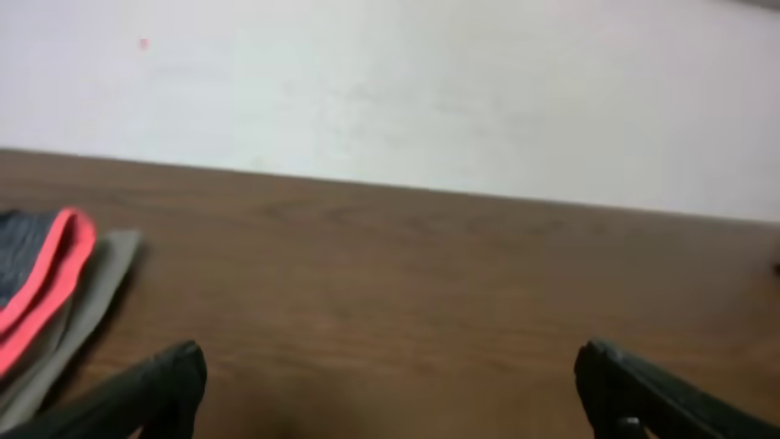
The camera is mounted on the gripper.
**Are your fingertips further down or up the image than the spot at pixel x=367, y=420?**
Up.

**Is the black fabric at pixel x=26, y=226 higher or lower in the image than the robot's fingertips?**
Higher.

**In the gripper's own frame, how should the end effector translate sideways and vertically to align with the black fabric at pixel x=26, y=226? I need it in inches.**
11.0 inches left, 2.5 inches down.

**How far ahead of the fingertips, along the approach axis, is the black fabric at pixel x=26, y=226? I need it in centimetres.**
Approximately 19.3 centimetres.

